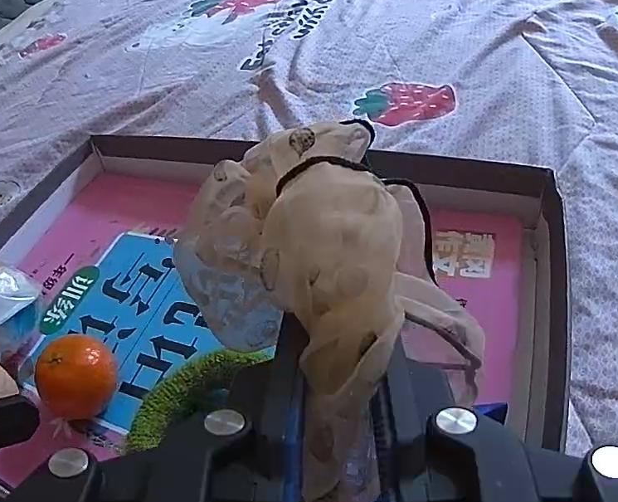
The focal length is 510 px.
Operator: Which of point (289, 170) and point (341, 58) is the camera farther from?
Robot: point (341, 58)
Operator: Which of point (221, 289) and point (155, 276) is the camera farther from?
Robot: point (155, 276)
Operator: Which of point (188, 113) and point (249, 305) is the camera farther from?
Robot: point (188, 113)
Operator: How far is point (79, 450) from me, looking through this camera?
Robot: about 7.5 centimetres
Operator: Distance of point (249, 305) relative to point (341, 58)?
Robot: about 33.0 centimetres
